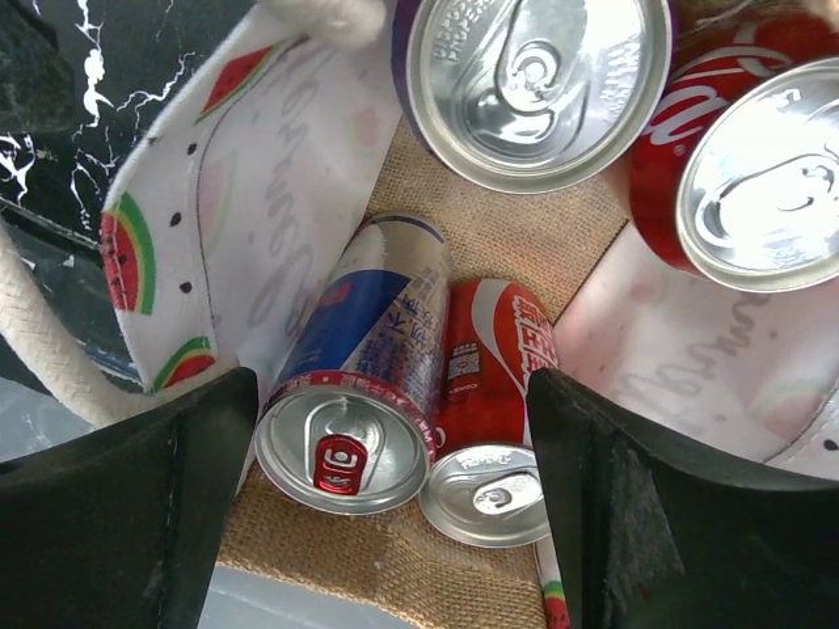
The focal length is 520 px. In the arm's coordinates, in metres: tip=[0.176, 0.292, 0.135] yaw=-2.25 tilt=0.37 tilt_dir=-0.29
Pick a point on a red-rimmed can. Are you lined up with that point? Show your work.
Red-rimmed can: pixel (481, 492)
Where the gripper would land: (392, 377)
Error right in the picture: about 0.029 m
Error up in the picture: about -0.051 m
Picture right, in the arm's axes = (cos(yaw), sin(yaw)) = (cos(-2.25), sin(-2.25)) = (-0.628, -0.778)
Picture up, in the arm's axes = (-sin(yaw), cos(yaw)) = (0.778, -0.628)
Move = error right * picture right + error up * picture up = 0.029 * (-0.628, -0.778) + (-0.051) * (0.778, -0.628) = (-0.058, 0.009) m
New position = tip + move = (0.176, 0.292) + (-0.058, 0.009) = (0.118, 0.301) m
Length of the move = sqrt((-0.058)^2 + 0.009^2) = 0.059 m
Lined up (within 0.02 m)? 0.059 >= 0.02, so no
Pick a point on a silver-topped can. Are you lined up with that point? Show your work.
Silver-topped can: pixel (528, 95)
Where the gripper would land: (392, 377)
Error right in the picture: about 0.029 m
Error up in the picture: about 0.077 m
Picture right, in the arm's axes = (cos(yaw), sin(yaw)) = (cos(-2.25), sin(-2.25)) = (-0.628, -0.778)
Picture up, in the arm's axes = (-sin(yaw), cos(yaw)) = (0.778, -0.628)
Move = error right * picture right + error up * picture up = 0.029 * (-0.628, -0.778) + 0.077 * (0.778, -0.628) = (0.042, -0.071) m
New position = tip + move = (0.176, 0.292) + (0.042, -0.071) = (0.218, 0.221) m
Length of the move = sqrt(0.042^2 + (-0.071)^2) = 0.082 m
Lined up (within 0.02 m)? 0.082 >= 0.02, so no
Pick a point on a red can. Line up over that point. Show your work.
Red can: pixel (726, 59)
Where the gripper would land: (392, 377)
Error right in the picture: about 0.072 m
Error up in the picture: about 0.084 m
Picture right, in the arm's axes = (cos(yaw), sin(yaw)) = (cos(-2.25), sin(-2.25)) = (-0.628, -0.778)
Picture up, in the arm's axes = (-sin(yaw), cos(yaw)) = (0.778, -0.628)
Move = error right * picture right + error up * picture up = 0.072 * (-0.628, -0.778) + 0.084 * (0.778, -0.628) = (0.020, -0.109) m
New position = tip + move = (0.176, 0.292) + (0.020, -0.109) = (0.196, 0.183) m
Length of the move = sqrt(0.020^2 + (-0.109)^2) = 0.111 m
Lined up before moving (within 0.02 m)? 0.111 >= 0.02, so no
